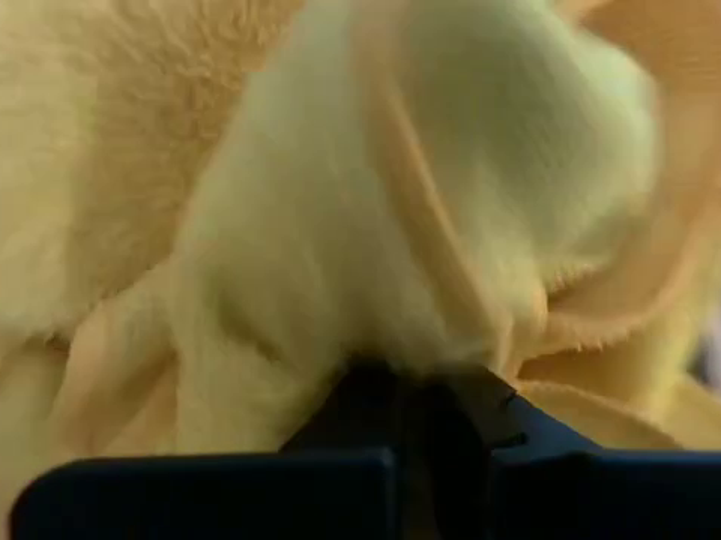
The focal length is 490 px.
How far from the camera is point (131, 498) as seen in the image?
0.035 metres

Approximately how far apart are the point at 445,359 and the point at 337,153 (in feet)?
0.140

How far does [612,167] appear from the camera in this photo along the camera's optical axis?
9.7cm

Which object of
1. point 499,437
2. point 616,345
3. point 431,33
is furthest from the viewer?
point 616,345

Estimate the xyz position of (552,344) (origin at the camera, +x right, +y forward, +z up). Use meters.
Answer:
(0.043, 0.108, -0.017)

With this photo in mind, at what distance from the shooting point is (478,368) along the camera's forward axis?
3.40 inches

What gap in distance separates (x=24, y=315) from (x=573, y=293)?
14.4cm

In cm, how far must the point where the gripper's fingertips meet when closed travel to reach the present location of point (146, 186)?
9.1

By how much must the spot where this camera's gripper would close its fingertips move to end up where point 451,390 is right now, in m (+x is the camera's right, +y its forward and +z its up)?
(0.003, -0.032, 0.000)

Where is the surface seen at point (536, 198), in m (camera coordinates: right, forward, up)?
(0.035, 0.095, 0.014)

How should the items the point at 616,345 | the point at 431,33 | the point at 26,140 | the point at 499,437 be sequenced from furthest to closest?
the point at 26,140, the point at 616,345, the point at 431,33, the point at 499,437

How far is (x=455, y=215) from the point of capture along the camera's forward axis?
0.090 metres

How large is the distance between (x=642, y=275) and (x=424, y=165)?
67 millimetres

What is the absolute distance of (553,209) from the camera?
9.7cm

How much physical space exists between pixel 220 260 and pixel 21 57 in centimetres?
9.6

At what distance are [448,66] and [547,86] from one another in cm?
1.9

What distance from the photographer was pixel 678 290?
11.9 cm

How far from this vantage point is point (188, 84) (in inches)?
5.56

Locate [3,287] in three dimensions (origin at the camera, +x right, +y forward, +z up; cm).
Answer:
(-9.8, 13.4, -0.5)

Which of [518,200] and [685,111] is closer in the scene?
[518,200]

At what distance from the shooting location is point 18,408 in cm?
13.4

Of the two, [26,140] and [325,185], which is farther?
[26,140]

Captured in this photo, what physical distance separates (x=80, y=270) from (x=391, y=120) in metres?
0.101

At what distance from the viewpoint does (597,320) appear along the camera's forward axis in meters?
0.113

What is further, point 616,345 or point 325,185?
point 616,345

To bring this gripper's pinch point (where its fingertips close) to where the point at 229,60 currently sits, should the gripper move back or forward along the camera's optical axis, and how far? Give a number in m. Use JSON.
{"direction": "forward", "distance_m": 0.032}

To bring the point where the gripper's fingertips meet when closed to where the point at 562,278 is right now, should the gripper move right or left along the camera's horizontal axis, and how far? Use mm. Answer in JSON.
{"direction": "right", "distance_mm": 33}
